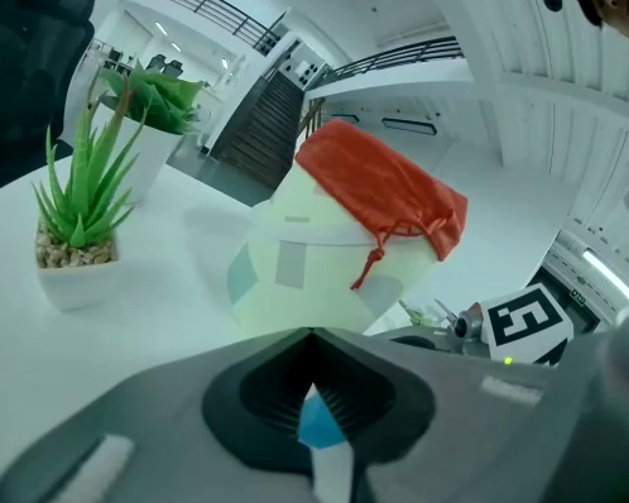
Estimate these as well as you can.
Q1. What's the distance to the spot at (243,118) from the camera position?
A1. About 205 cm.

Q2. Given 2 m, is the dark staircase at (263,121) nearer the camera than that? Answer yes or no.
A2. No.

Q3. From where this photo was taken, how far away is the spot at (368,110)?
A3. About 311 cm.

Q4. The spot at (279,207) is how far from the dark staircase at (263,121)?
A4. About 370 cm.

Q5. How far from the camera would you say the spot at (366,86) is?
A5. About 226 cm.

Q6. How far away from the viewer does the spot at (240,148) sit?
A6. About 252 cm.

